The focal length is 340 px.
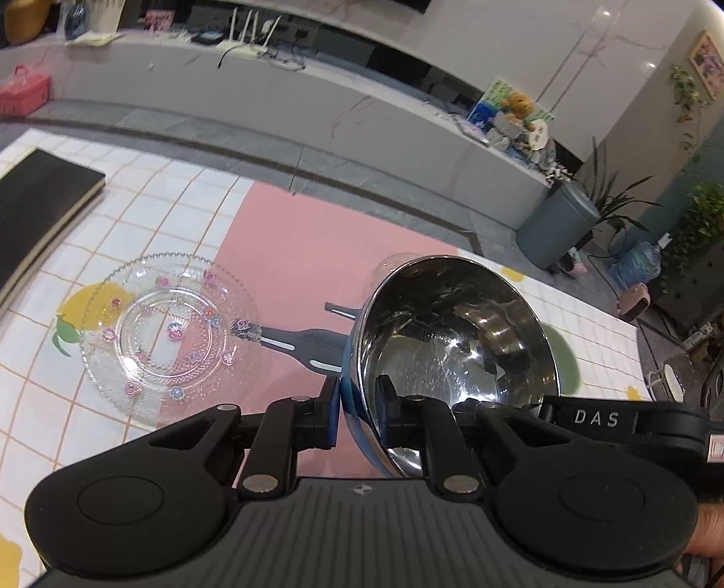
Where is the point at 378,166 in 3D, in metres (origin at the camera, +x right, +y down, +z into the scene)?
(0.068, -0.534, 1.369)

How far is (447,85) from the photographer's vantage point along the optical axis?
1.338 metres

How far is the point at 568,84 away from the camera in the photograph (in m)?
1.188

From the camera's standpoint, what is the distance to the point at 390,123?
1.217 metres

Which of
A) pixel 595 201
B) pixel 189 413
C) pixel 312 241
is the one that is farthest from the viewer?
pixel 595 201

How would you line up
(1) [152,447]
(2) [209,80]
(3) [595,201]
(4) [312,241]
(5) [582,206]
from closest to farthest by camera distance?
(1) [152,447]
(4) [312,241]
(2) [209,80]
(5) [582,206]
(3) [595,201]

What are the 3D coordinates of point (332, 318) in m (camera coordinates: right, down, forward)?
(-0.027, 0.022, 0.317)

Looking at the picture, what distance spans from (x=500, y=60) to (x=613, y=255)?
1.649 metres

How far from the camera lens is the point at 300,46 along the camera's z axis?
1132mm

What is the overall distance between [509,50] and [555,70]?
0.254 m

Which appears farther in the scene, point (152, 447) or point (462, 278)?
point (462, 278)

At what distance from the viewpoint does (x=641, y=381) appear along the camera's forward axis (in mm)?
523

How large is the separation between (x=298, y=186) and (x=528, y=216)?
1.118 metres

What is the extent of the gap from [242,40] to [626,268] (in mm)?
2612

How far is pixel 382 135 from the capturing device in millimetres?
1257

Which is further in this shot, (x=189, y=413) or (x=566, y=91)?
(x=566, y=91)

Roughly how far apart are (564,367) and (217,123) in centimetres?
140.4

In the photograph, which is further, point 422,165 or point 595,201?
point 595,201

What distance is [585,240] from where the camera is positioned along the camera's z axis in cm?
157.9

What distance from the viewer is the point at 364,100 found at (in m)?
1.148

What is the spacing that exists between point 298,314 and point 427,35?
1411 mm

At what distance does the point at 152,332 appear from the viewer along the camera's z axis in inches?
9.19

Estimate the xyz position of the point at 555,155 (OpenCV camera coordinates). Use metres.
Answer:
(0.995, -0.719, 1.461)
